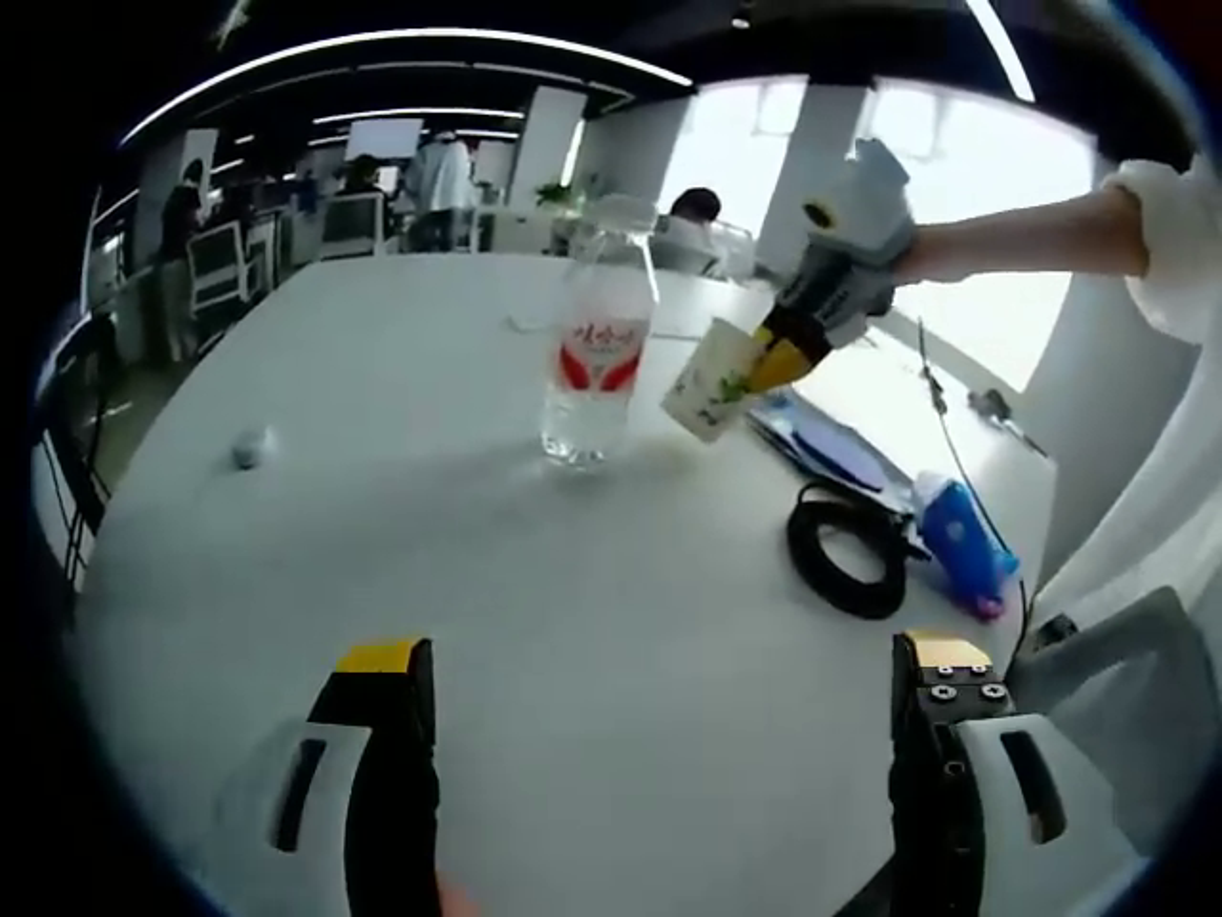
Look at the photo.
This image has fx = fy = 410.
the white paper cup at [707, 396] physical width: 5.3 cm
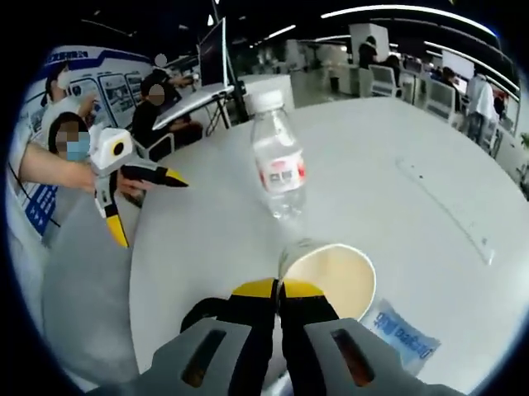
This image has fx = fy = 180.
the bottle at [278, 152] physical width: 5.0 cm
